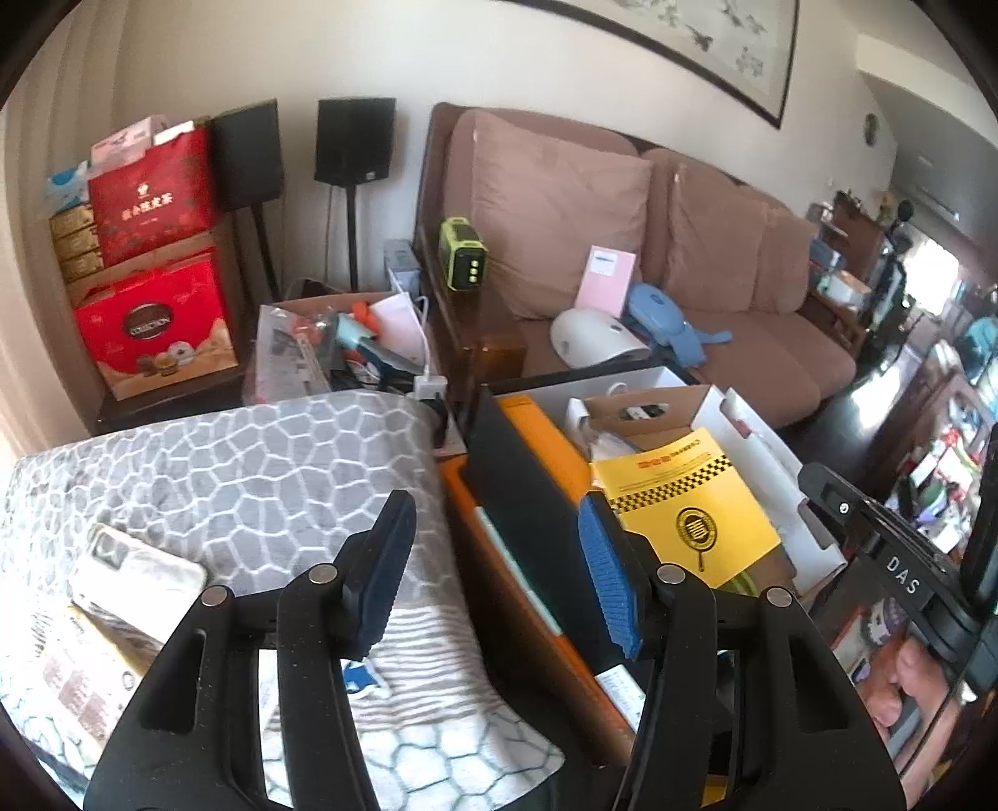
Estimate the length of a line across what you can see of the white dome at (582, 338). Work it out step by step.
True size ≈ 17.9 cm
Opposite edges: (550, 341), (633, 334)
Apparent size = √((633 − 550)² + (341 − 334)²) = 83 px
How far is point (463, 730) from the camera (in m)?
0.177
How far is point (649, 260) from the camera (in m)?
1.105
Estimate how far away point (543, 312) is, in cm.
90.1
